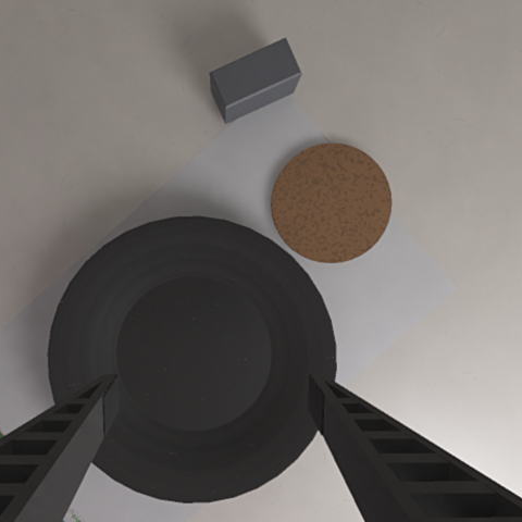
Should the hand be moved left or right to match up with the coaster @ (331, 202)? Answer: Looks like right.
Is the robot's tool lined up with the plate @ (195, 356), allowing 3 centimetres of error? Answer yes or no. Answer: no
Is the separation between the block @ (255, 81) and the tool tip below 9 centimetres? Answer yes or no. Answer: no
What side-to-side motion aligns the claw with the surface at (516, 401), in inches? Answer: Estimate: 10.1 inches to the right.
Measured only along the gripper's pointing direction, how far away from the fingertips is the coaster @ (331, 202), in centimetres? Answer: Close to 16.6 centimetres.
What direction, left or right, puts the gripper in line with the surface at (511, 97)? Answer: That's right.
